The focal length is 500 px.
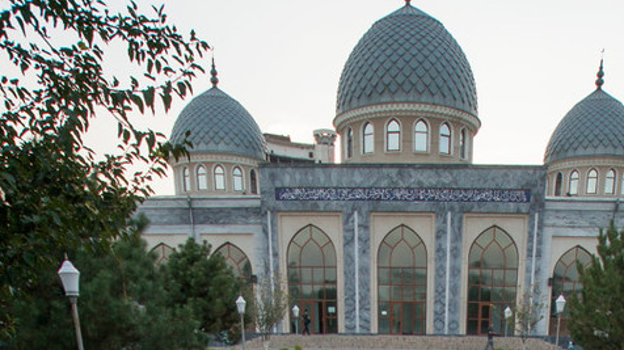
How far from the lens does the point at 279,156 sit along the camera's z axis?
5304cm

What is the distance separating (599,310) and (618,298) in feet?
1.99

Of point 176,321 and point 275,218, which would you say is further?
point 275,218

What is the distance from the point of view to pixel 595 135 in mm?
30562

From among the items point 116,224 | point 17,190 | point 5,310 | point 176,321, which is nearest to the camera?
point 17,190

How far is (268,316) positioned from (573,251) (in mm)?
15861

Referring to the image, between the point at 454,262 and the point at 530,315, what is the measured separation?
5245 mm

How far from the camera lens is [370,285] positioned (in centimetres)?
2409

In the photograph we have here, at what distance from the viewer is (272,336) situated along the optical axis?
23773 millimetres

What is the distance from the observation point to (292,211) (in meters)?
25.2

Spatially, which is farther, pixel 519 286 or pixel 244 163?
pixel 244 163

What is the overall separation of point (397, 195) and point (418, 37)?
34.3 ft

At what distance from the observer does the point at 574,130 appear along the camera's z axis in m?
31.6

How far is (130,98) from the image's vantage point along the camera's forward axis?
4259 mm

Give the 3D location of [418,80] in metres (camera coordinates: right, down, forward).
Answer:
(5.93, -5.19, 27.62)

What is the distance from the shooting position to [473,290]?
24.1 m

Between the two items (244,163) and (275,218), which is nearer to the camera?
(275,218)

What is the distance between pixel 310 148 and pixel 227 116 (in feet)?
72.8

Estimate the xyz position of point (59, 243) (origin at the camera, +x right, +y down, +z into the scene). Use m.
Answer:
(-2.10, 0.58, 4.43)

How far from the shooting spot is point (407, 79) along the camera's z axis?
90.9 ft

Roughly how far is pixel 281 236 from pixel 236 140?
1103cm

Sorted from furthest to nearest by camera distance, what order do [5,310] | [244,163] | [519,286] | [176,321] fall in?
[244,163]
[519,286]
[176,321]
[5,310]

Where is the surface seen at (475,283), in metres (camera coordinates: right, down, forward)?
(8.16, 5.42, 24.11)
